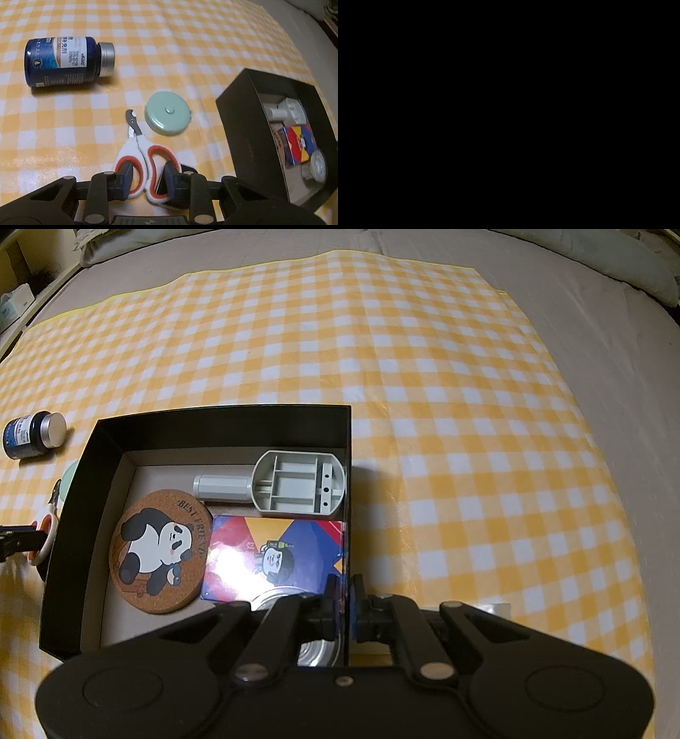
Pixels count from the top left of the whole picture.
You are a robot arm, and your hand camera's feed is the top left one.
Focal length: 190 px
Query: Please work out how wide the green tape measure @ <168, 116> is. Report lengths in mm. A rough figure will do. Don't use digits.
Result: fifty-one millimetres
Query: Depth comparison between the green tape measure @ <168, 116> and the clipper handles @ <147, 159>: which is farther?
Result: the green tape measure
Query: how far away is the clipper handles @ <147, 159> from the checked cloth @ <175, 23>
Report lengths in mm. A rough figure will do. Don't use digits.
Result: two hundred fifty-two millimetres
